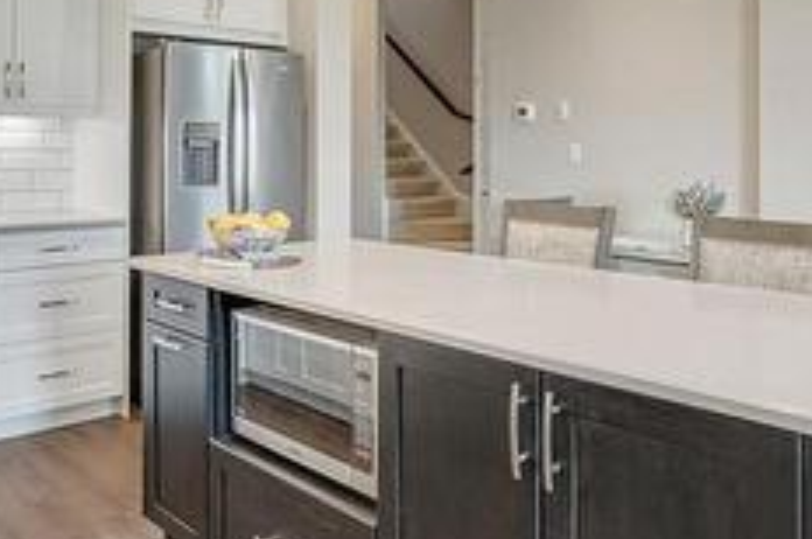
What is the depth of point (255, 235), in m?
2.465
